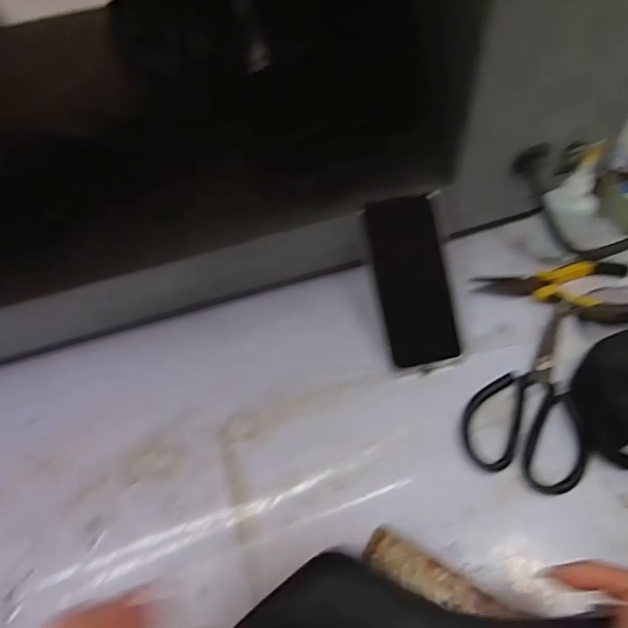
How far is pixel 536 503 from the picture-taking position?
1.247 ft

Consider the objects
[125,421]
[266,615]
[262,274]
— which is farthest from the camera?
[262,274]

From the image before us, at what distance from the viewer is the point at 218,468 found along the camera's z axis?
429 mm

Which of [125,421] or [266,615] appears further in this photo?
[125,421]

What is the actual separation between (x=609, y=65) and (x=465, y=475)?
1.201ft

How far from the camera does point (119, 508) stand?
41.2cm

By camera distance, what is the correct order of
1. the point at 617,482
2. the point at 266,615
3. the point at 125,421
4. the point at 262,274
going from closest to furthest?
1. the point at 266,615
2. the point at 617,482
3. the point at 125,421
4. the point at 262,274

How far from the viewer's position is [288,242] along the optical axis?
1.649ft

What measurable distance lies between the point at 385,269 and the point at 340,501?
0.208m

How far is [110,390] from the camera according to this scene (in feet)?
1.513

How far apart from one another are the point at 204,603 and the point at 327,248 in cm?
33.1

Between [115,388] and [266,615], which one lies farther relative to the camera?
[115,388]

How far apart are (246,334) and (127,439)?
147 millimetres

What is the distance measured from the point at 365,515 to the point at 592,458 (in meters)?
0.197

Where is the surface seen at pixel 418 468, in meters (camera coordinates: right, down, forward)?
(0.089, 0.132, 0.406)

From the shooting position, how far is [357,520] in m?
0.392

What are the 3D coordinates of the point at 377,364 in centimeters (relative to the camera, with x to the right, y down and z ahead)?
(6.2, 4.9, 46.7)

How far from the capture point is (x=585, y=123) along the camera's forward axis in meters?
0.440

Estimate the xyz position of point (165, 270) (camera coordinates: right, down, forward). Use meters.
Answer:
(-0.143, -0.041, 0.478)

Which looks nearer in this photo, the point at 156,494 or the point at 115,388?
the point at 156,494

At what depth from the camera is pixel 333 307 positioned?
514 millimetres

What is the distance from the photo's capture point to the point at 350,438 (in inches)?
16.88

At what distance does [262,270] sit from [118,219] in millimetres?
189
